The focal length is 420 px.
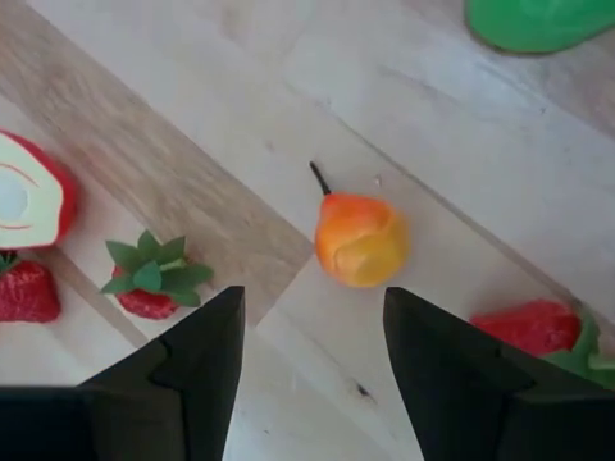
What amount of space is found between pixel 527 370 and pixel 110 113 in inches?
7.54

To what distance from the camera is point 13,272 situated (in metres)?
0.191

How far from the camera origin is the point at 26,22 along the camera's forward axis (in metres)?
0.198

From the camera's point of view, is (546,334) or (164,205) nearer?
(546,334)

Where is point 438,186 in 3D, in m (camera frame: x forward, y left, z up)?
(0.151, -0.046, 0.016)

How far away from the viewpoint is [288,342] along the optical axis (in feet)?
0.570

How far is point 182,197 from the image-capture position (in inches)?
7.15

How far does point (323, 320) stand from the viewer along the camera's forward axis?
16.8 cm

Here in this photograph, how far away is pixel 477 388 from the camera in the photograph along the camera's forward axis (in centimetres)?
6.6

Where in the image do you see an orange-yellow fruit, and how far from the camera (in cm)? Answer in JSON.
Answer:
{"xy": [359, 240], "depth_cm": 13.3}

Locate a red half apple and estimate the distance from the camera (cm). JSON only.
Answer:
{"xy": [8, 191], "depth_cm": 17.7}

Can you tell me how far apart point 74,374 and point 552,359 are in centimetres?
21.7

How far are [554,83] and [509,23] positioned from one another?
25 mm

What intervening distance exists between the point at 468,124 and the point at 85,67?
6.75 inches

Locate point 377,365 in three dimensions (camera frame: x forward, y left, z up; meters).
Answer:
(0.164, -0.027, -0.053)

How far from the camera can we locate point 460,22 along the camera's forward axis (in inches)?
5.65

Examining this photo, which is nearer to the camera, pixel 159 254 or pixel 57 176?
pixel 159 254

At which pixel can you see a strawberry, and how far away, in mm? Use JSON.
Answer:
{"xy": [150, 284], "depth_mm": 155}

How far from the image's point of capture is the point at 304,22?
15.8 cm
